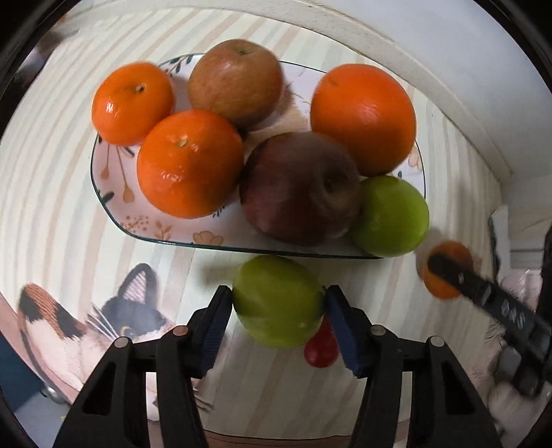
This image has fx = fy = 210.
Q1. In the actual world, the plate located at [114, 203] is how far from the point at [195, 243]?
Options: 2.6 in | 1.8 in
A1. 2.6 in

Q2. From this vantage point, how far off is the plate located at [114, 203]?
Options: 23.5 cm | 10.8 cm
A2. 10.8 cm

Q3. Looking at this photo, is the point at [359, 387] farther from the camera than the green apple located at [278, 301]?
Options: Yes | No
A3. Yes

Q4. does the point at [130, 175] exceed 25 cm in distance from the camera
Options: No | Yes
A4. No

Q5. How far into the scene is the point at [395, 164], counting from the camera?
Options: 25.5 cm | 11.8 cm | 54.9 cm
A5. 11.8 cm

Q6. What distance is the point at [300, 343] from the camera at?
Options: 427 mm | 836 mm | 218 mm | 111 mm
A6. 111 mm

